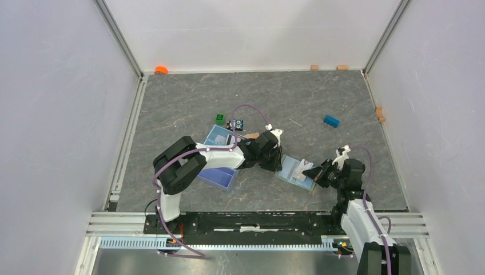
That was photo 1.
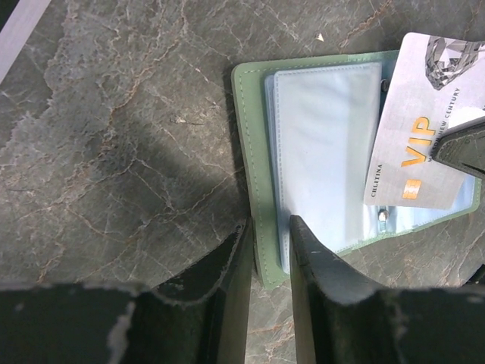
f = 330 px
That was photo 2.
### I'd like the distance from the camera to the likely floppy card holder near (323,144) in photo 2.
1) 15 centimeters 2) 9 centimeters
1)

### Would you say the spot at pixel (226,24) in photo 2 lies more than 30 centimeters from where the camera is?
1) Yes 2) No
2)

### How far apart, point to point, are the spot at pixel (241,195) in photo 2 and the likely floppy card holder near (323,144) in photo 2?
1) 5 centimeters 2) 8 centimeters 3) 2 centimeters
1)

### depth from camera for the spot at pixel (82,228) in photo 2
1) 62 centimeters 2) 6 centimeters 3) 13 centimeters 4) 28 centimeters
3)

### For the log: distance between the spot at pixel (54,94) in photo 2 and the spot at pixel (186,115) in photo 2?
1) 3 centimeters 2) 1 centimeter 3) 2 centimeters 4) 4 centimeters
4)

